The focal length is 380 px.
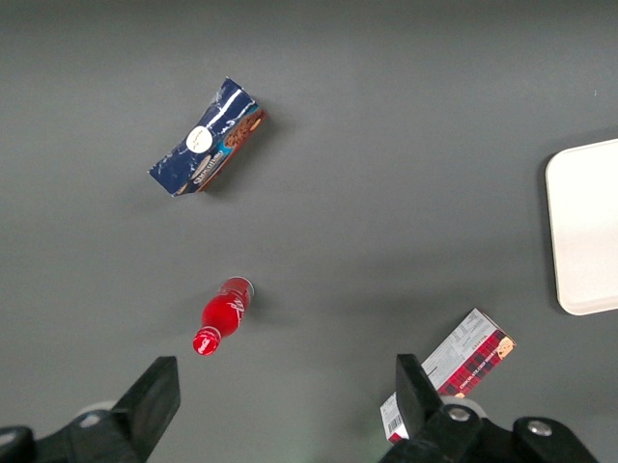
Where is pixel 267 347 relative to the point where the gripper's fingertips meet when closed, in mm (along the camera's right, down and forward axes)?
(-61, 134, 463)

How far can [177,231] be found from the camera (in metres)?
0.589

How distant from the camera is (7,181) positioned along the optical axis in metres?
0.576

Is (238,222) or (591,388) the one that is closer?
(238,222)

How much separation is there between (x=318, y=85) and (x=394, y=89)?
11.2cm

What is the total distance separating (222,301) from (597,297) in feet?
1.935

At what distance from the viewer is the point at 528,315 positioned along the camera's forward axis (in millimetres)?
612

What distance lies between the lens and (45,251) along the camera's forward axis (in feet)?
1.955

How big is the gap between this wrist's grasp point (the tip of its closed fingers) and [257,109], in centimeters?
35.5

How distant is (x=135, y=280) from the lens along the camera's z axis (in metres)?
0.604

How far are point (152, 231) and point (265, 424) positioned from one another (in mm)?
385

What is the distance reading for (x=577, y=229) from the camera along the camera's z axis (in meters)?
0.583

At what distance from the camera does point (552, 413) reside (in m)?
0.644

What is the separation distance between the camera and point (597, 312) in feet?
1.997

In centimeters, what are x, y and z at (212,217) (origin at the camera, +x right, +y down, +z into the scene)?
(-15.4, -3.0, 58.5)

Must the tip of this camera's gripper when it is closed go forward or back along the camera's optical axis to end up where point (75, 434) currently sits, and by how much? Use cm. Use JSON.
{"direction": "back", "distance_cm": 6.5}

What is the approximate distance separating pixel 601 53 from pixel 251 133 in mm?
514

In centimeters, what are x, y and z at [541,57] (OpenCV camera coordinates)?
(33.2, -26.0, 53.9)

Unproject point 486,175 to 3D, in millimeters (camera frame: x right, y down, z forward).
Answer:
(267, -94, 571)

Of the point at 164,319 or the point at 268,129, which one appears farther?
the point at 164,319

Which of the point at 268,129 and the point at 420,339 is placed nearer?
the point at 268,129

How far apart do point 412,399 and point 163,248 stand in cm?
54.5

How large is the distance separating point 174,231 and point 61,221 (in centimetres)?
17.9

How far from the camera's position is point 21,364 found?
0.633 meters

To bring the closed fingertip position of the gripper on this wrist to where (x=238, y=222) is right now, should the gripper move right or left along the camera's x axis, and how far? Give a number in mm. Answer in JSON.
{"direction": "left", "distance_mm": 102}
